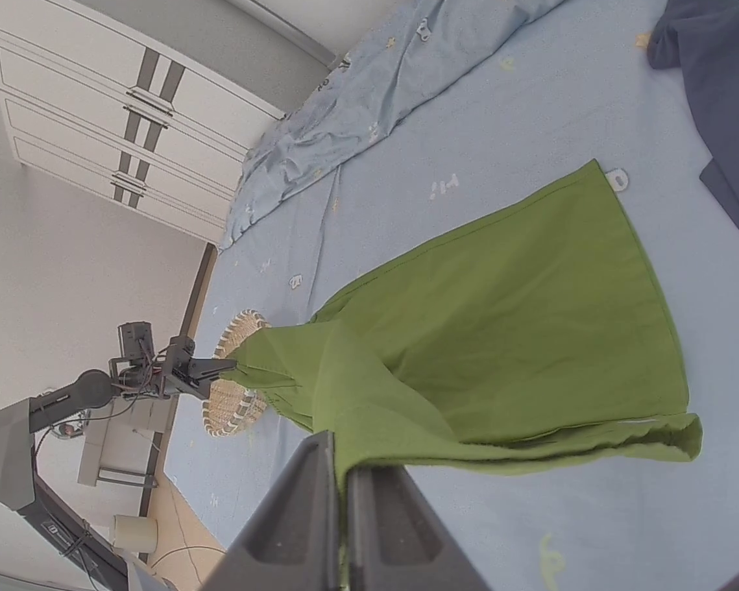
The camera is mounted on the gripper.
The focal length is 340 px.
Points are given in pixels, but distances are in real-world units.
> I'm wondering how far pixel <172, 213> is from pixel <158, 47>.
139.6 cm
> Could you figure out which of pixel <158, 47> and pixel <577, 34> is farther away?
Pixel <158, 47>
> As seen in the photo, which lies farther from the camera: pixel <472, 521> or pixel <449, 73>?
Pixel <449, 73>
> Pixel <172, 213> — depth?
212.8 cm
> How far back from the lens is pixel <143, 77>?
106.0 cm
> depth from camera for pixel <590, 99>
32.5 cm
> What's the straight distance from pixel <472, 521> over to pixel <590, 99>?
47.8 cm
